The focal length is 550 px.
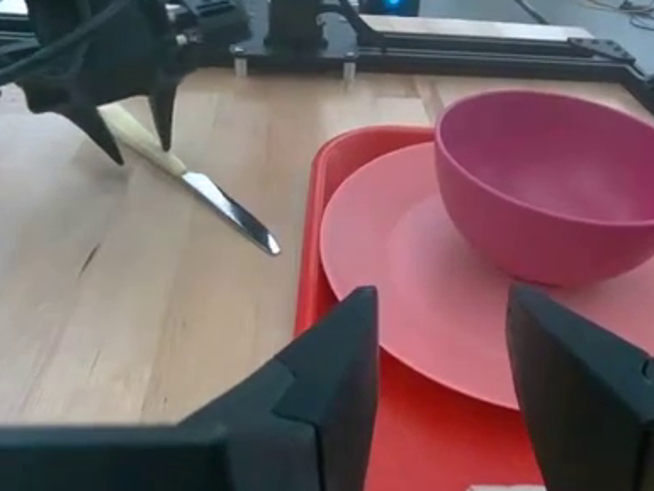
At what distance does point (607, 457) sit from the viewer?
6.4cm

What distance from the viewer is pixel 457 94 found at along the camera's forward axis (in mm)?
538

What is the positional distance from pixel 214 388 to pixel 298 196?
0.16m

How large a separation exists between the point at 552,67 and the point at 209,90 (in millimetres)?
361

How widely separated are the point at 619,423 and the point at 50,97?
358mm

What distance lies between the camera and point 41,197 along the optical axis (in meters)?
0.39

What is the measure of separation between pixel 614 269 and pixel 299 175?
23.4 cm

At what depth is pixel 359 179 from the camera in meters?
0.38

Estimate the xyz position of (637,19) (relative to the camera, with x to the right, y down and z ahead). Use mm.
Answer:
(2018, -1472, 3292)

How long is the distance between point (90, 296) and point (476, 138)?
244 mm

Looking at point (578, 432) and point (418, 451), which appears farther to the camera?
point (418, 451)

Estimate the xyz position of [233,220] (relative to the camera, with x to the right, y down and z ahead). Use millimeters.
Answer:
(-59, -17, 370)

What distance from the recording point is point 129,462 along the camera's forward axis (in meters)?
0.04

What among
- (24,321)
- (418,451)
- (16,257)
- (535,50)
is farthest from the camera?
(535,50)

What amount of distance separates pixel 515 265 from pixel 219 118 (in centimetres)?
29.9

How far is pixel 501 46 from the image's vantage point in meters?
0.60

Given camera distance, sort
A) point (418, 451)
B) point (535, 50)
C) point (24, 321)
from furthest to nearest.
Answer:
point (535, 50), point (24, 321), point (418, 451)

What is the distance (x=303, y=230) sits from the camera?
36.8cm

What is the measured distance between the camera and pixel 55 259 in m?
0.34

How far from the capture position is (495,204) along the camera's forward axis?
0.26 metres

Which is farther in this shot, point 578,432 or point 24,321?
point 24,321

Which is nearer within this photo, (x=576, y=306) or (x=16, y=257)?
(x=576, y=306)

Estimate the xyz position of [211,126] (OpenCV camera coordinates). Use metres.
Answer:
(-0.093, -0.099, 0.469)
